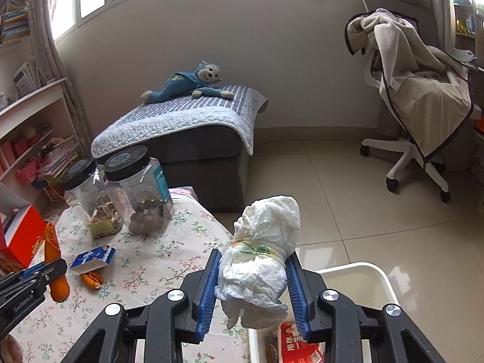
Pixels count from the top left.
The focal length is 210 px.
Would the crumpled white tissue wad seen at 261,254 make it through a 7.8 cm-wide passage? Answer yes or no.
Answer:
Yes
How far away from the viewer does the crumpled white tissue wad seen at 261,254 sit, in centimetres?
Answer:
10 cm
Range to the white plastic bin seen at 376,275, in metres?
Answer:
0.29 m
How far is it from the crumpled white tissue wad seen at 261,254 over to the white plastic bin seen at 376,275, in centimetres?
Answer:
29 cm
